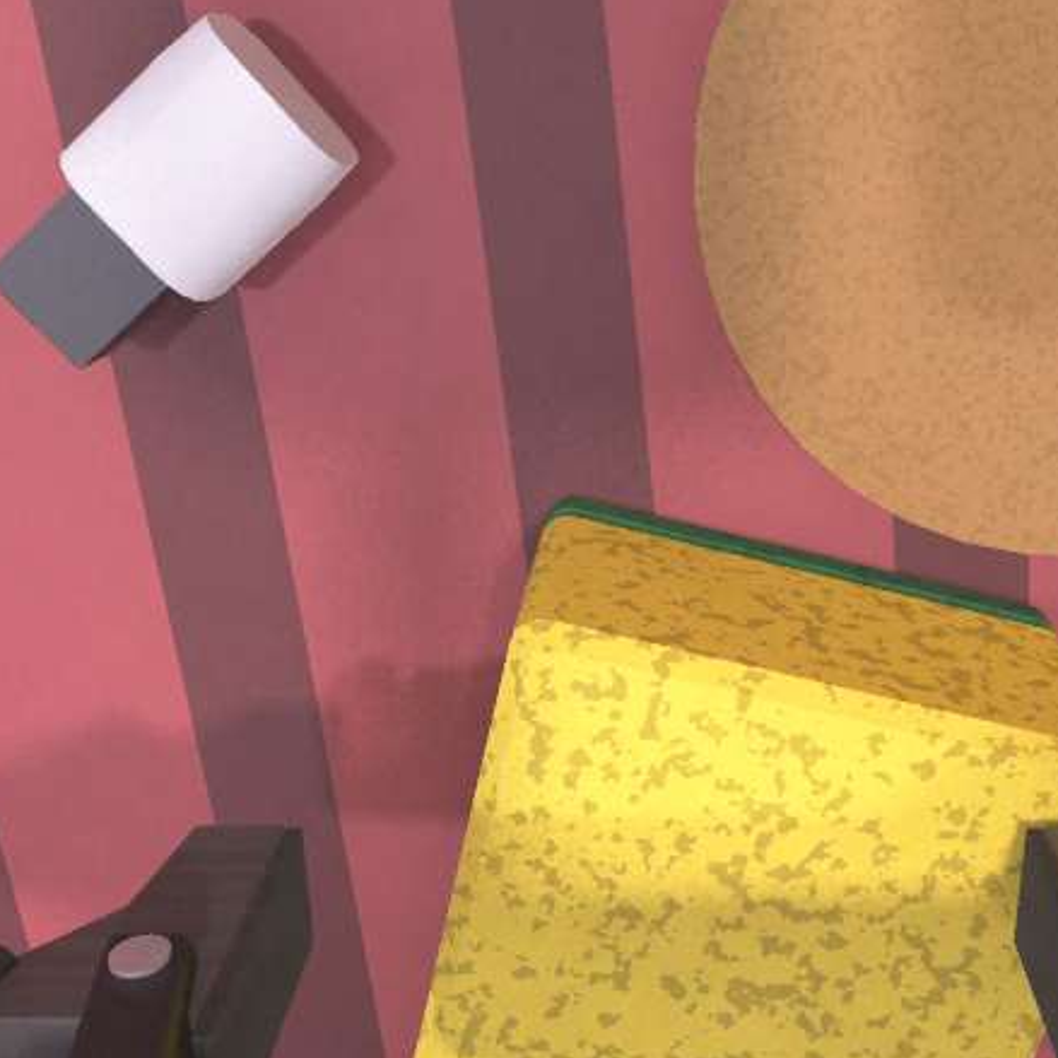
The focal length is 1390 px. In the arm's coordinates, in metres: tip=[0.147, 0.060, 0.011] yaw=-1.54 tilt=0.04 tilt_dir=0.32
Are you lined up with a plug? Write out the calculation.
Plug: at (174, 191)
Where the gripper would land: (665, 872)
Gap right in the picture ≈ -0.049 m
Gap up in the picture ≈ 0.062 m
Picture right, in the arm's axes = (cos(yaw), sin(yaw)) = (cos(-1.54), sin(-1.54)) = (0.031, -1.000)
Picture up, in the arm's axes = (-sin(yaw), cos(yaw)) = (1.000, 0.031)
Move = gap right * picture right + gap up * picture up = -0.049 * (0.031, -1.000) + 0.062 * (1.000, 0.031) = (0.060, 0.051) m
New position = tip + move = (0.147, 0.060) + (0.060, 0.051) = (0.207, 0.111) m
Length of the move = sqrt(0.060^2 + 0.051^2) = 0.079 m
Lined up (within 0.02 m)? 0.079 >= 0.02, so no
